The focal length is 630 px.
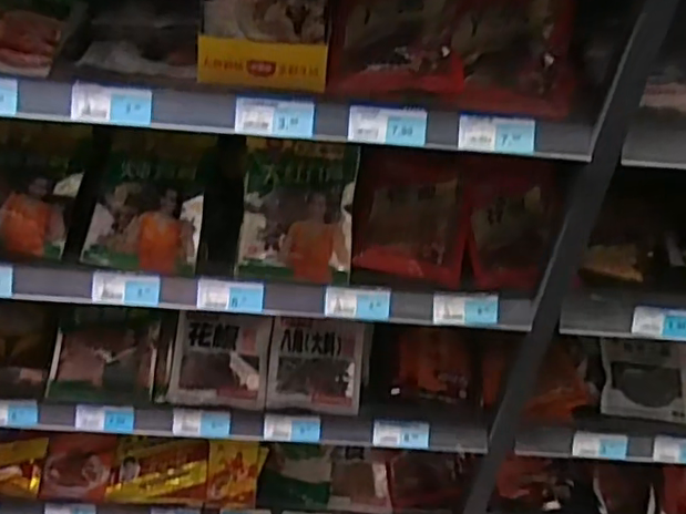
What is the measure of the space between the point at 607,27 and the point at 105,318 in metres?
0.720

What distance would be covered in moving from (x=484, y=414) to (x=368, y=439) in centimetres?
16.5

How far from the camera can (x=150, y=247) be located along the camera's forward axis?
73.3 centimetres

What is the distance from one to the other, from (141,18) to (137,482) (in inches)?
26.77

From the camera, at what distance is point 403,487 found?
1014mm

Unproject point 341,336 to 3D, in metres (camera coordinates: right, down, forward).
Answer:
(-0.002, 0.112, 0.894)

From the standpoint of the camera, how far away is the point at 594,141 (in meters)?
0.647

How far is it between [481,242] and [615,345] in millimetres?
287

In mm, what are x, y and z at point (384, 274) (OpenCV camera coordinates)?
(49, 21, 770)

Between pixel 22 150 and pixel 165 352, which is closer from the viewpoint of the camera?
pixel 22 150

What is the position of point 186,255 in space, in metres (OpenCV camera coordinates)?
(-0.185, -0.002, 0.740)

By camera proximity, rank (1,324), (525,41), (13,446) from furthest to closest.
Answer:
(13,446) → (1,324) → (525,41)

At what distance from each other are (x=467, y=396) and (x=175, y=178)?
0.496 metres

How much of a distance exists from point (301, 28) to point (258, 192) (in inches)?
7.66

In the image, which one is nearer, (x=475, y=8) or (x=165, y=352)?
(x=475, y=8)

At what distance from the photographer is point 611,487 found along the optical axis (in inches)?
41.95

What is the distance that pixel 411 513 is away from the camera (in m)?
1.002

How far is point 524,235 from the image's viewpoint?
2.708 feet

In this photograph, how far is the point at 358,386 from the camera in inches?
35.16

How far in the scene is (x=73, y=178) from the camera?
2.495ft

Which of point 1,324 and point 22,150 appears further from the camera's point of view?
point 1,324

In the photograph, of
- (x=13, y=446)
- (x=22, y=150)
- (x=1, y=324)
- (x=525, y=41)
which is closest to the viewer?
(x=525, y=41)

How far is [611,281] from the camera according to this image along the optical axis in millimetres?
788
